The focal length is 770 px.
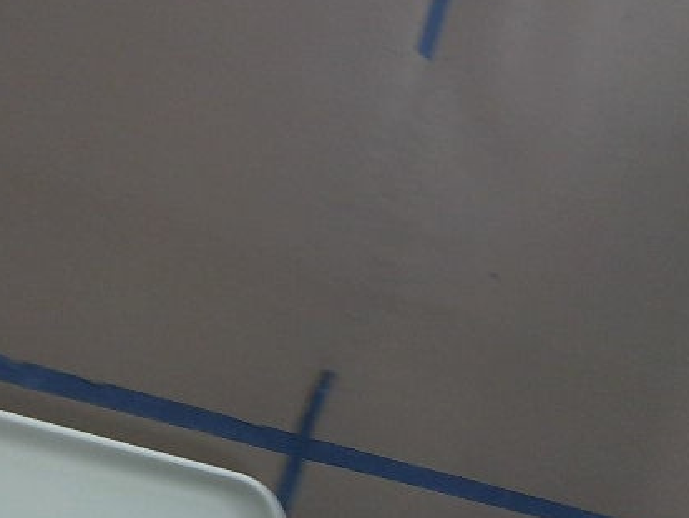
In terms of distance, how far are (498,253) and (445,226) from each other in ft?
0.130

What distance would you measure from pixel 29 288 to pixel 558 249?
30.0 centimetres

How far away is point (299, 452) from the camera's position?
15.01 inches

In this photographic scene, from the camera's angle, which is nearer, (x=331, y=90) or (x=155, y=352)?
(x=155, y=352)

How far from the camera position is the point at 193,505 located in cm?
35.5

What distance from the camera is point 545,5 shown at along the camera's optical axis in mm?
471

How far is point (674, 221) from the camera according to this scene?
1.675 ft

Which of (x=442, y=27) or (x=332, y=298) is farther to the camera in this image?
(x=442, y=27)

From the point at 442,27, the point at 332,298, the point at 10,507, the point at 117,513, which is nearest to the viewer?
the point at 10,507

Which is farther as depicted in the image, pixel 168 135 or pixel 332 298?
pixel 332 298

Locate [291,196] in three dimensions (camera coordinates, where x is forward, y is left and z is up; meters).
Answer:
(0.384, 0.027, 0.031)

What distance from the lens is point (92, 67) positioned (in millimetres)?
336

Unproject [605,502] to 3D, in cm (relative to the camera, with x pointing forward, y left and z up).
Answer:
(46.6, -15.5, -14.5)

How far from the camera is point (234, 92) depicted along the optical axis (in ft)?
1.215

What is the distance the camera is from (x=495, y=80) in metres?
0.451

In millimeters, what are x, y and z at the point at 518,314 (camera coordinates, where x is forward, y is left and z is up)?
(453, -101, -32)

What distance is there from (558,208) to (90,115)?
27.6 cm

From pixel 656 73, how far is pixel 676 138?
1.73 inches

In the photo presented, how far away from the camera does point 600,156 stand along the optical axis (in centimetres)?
48.6

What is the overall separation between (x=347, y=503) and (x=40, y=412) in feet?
0.524

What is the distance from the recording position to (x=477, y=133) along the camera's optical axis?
0.444 m

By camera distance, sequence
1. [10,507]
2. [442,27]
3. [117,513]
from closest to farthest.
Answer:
[10,507], [117,513], [442,27]

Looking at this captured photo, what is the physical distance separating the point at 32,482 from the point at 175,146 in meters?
0.160
